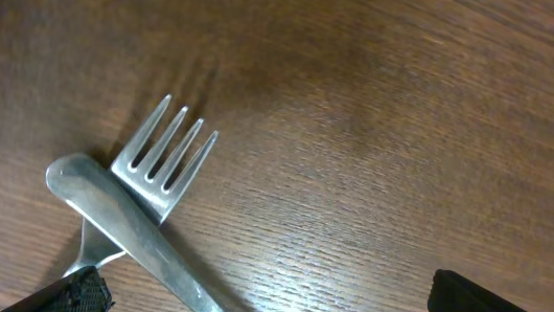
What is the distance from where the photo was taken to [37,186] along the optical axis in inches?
4.63

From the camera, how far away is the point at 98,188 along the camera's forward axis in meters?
0.115

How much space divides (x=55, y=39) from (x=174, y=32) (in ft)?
0.125

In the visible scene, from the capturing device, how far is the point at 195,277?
0.131 meters

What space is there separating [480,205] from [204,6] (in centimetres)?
13.1

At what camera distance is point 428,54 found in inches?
4.88

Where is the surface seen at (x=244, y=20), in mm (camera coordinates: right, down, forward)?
(-11, -45, 114)

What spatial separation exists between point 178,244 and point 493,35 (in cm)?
14.0

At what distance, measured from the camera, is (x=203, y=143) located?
121 millimetres

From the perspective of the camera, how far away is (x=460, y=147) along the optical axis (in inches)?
5.26

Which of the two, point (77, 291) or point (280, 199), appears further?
point (280, 199)

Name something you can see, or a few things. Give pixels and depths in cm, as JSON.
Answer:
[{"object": "metal knife handle", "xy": [148, 247], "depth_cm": 12.3}, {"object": "fork", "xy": [152, 190], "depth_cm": 12.1}]

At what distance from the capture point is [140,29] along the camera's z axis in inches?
4.35

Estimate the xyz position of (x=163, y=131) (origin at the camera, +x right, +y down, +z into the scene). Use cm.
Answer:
(-4.0, -0.9, 11.8)

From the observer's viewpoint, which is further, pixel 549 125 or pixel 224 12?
pixel 549 125

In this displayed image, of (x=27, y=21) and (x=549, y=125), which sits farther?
(x=549, y=125)

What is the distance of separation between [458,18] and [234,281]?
129 millimetres

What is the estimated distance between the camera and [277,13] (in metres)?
0.114
